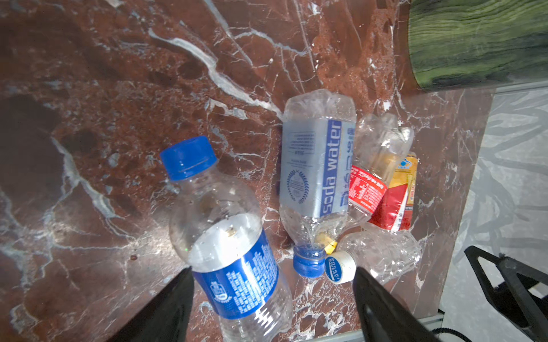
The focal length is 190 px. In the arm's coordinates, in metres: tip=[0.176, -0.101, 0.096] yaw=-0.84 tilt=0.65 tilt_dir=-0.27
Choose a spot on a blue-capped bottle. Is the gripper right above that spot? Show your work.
Blue-capped bottle: at (217, 236)
Where the gripper would land: (243, 250)
Error right in the picture ≈ -0.016 m
Error up in the picture ≈ 0.013 m
Picture right, in the arm's axes = (cos(yaw), sin(yaw)) = (cos(-0.84), sin(-0.84)) = (0.667, -0.745)
Picture up, in the arm's axes = (-sin(yaw), cos(yaw)) = (0.745, 0.667)
Move = error right * picture right + error up * picture up = -0.016 * (0.667, -0.745) + 0.013 * (0.745, 0.667) = (-0.001, 0.021) m
Target = tip + move = (0.176, -0.101) + (-0.001, 0.021) = (0.175, -0.080) m
Length of the move = sqrt((-0.001)^2 + 0.021^2) = 0.021 m
Lined up (within 0.02 m)? 0.021 >= 0.02, so no
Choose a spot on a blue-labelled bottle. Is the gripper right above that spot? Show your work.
Blue-labelled bottle: at (318, 119)
Where the gripper would land: (243, 250)
Error right in the picture ≈ 0.069 m
Error up in the picture ≈ 0.081 m
Picture right, in the arm's axes = (cos(yaw), sin(yaw)) = (cos(-0.84), sin(-0.84)) = (0.667, -0.745)
Picture up, in the arm's axes = (-sin(yaw), cos(yaw)) = (0.745, 0.667)
Move = error right * picture right + error up * picture up = 0.069 * (0.667, -0.745) + 0.081 * (0.745, 0.667) = (0.106, 0.003) m
Target = tip + move = (0.176, -0.101) + (0.106, 0.003) = (0.282, -0.098) m
Length of the move = sqrt(0.106^2 + 0.003^2) = 0.106 m
Lined up (within 0.02 m)? 0.106 >= 0.02, so no
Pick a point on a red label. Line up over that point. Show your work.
Red label: at (368, 188)
Where the gripper would land: (243, 250)
Error right in the picture ≈ 0.141 m
Error up in the picture ≈ 0.020 m
Picture right, in the arm's axes = (cos(yaw), sin(yaw)) = (cos(-0.84), sin(-0.84)) = (0.667, -0.745)
Picture up, in the arm's axes = (-sin(yaw), cos(yaw)) = (0.745, 0.667)
Move = error right * picture right + error up * picture up = 0.141 * (0.667, -0.745) + 0.020 * (0.745, 0.667) = (0.109, -0.092) m
Target = tip + move = (0.176, -0.101) + (0.109, -0.092) = (0.285, -0.193) m
Length of the move = sqrt(0.109^2 + (-0.092)^2) = 0.143 m
Lined up to begin with (within 0.02 m)? 0.143 >= 0.02, so no
